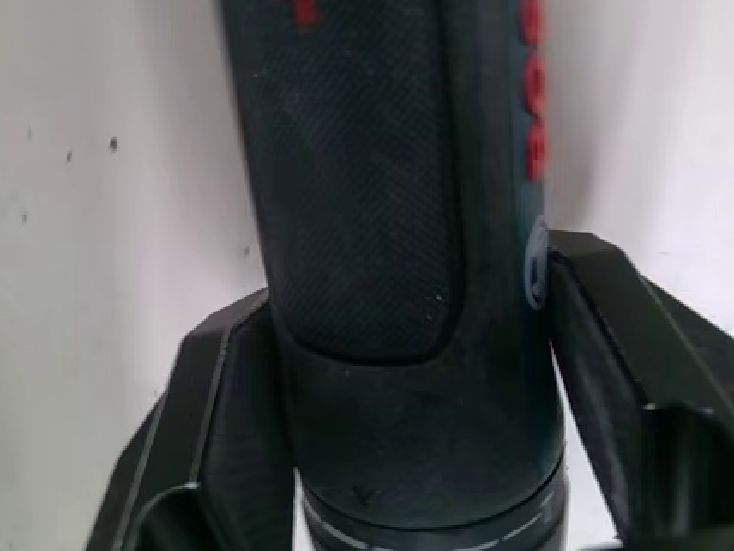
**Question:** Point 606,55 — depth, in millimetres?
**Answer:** roughly 94 millimetres

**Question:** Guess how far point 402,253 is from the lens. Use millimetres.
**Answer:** roughly 72 millimetres

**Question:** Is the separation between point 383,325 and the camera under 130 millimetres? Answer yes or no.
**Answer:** yes

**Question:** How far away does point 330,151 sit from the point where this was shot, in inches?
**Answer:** roughly 2.7 inches

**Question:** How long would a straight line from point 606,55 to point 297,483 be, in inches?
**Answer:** roughly 3.0 inches

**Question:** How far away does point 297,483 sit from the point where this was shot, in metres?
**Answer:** roughly 0.098 metres

